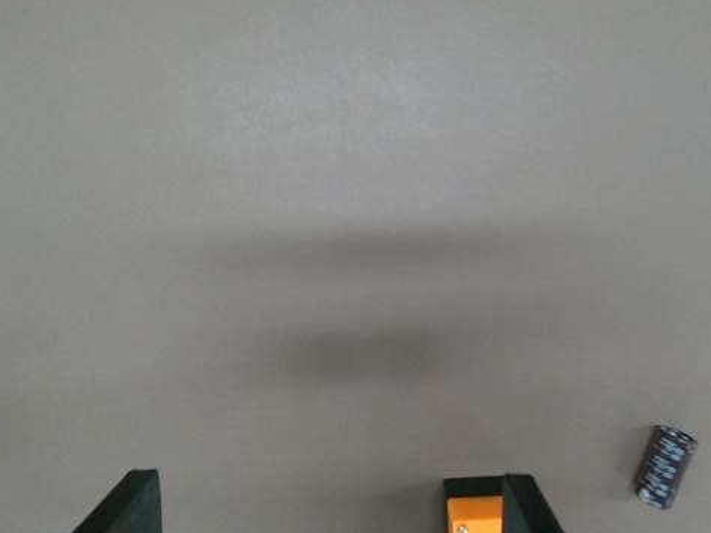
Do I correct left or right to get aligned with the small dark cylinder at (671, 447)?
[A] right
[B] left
A
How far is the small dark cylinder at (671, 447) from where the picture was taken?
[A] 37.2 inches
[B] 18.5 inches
B
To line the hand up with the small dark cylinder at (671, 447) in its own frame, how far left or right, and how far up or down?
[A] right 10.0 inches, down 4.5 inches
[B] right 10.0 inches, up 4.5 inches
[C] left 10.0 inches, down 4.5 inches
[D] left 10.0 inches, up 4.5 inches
A
